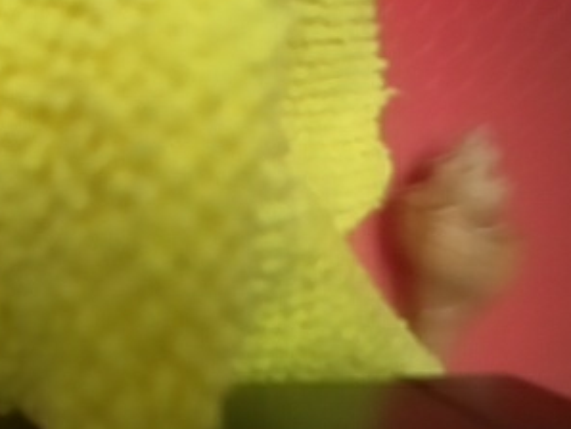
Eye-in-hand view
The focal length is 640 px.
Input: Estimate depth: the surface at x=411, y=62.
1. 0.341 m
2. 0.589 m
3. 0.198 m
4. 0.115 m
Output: 3
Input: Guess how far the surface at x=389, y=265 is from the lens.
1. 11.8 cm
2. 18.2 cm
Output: 2
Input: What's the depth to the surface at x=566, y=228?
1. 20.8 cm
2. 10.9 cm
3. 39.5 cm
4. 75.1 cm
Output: 1
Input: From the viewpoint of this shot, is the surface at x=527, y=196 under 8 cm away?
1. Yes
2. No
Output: 2
